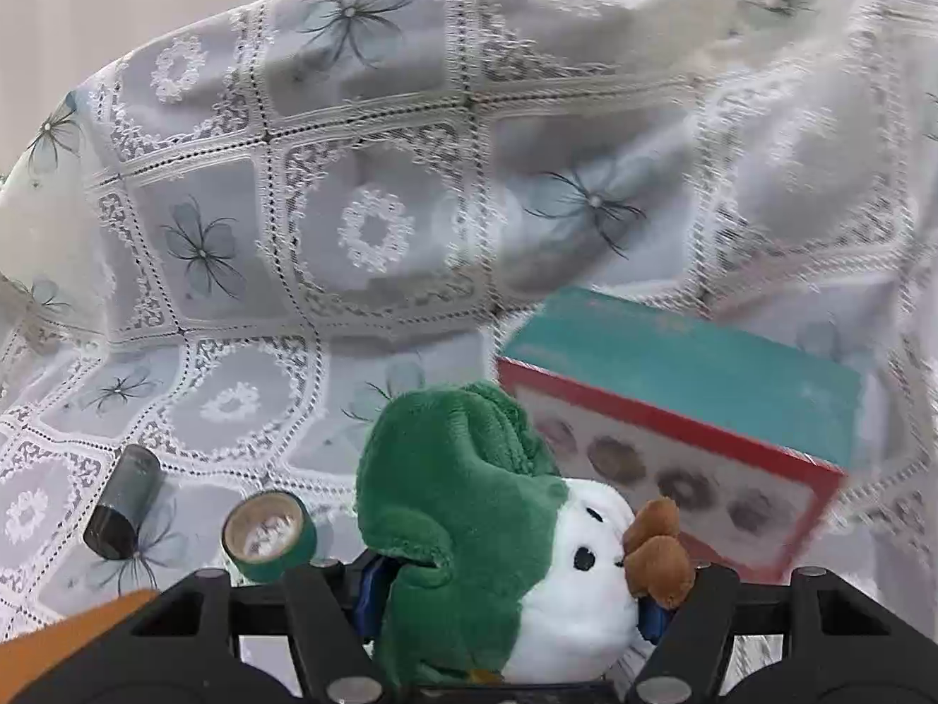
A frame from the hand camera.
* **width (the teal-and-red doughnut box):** 3 inches
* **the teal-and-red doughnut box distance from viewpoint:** 7 inches
